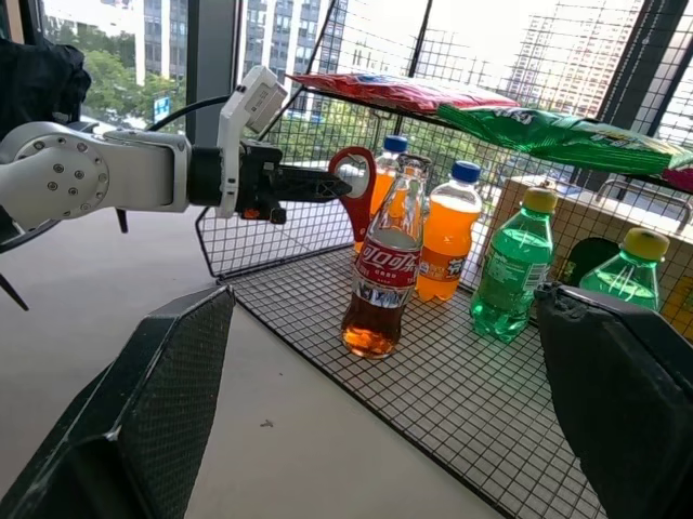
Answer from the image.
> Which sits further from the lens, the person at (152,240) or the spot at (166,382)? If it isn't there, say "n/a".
n/a
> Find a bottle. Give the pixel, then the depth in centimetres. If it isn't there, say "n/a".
(380,281), 34.3 cm
